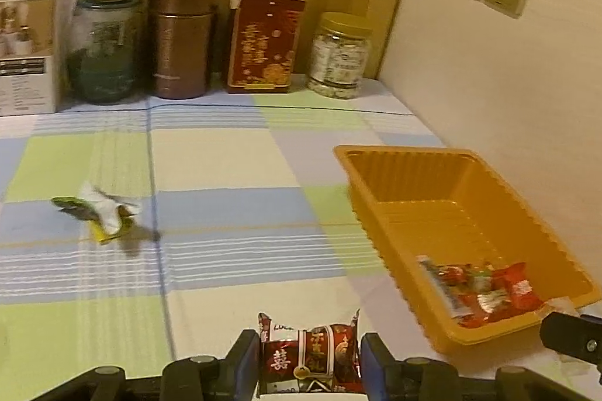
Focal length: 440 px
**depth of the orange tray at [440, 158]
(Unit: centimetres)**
52.7 centimetres.

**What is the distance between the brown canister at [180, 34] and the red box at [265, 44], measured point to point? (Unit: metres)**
0.138 metres.

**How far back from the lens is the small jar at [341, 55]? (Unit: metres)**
0.696 metres.

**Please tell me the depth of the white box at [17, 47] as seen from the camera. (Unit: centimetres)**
46.4 centimetres.

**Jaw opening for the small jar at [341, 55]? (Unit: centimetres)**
9.7 centimetres.

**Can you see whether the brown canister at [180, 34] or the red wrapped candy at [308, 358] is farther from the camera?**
The brown canister.

